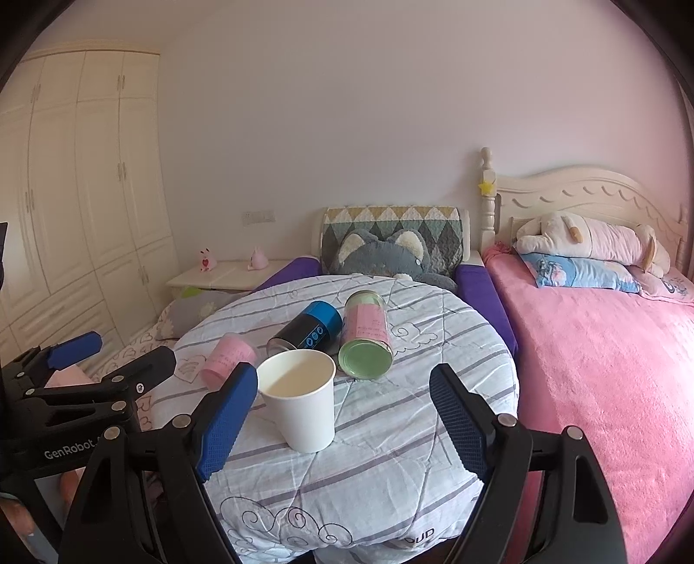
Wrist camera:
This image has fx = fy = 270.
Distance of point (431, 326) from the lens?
41.8 cm
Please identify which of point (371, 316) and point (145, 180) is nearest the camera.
point (371, 316)
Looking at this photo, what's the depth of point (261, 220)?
156.5 cm
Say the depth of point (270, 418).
27.6 cm
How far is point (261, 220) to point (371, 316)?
142.3 cm
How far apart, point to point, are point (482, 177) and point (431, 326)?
100.9 cm
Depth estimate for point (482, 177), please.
103.6 cm
